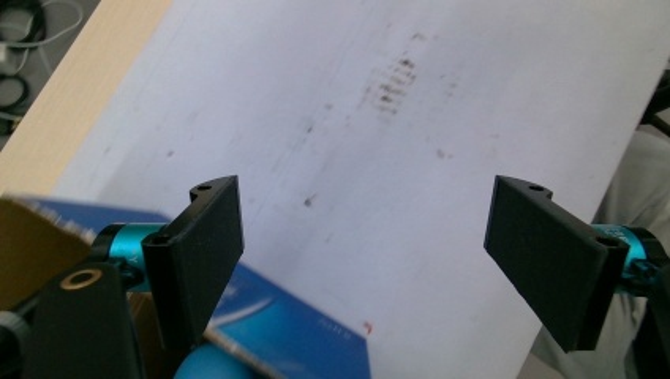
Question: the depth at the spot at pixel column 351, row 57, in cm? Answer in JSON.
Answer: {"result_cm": 36.8}

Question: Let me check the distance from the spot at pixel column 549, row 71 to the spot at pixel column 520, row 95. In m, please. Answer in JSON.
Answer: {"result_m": 0.041}

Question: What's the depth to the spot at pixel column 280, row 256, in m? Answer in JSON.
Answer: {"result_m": 0.345}

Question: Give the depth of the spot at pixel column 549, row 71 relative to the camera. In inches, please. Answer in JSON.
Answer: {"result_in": 14.2}

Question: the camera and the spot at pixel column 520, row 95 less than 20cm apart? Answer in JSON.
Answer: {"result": false}

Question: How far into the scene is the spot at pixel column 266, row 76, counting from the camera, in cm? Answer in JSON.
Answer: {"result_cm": 36.7}

